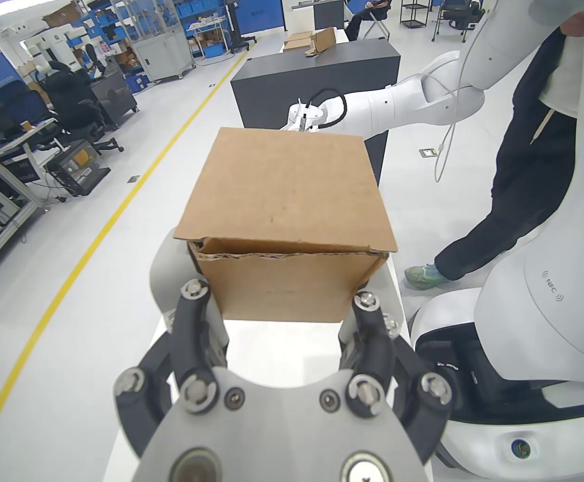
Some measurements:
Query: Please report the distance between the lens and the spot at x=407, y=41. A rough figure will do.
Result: 4.1 m
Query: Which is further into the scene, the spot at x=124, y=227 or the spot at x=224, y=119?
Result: the spot at x=224, y=119
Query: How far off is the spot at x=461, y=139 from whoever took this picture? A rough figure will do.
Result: 2.0 m
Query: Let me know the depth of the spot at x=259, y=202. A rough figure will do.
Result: 0.1 m
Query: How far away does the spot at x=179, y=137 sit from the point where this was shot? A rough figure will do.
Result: 2.8 m
